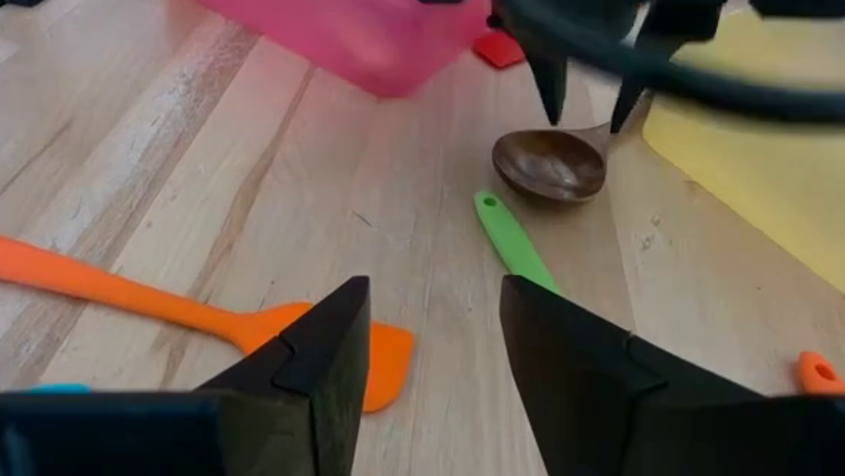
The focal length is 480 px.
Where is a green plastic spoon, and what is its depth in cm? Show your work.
Pixel: (514, 246)
Edge pixels: (497, 255), (528, 236)
Size in pixels = √((528 − 497)² + (255 − 236)²) = 36 px
Physical size ≈ 1.8 cm
Depth = focal length × physical size ÷ size in pixels = 480 × 1.8 ÷ 36 = 24.0 cm
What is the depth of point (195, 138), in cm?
26.7
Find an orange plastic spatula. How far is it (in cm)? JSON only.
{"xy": [135, 291], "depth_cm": 19.6}
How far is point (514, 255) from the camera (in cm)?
22.5
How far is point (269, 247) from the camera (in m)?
0.224
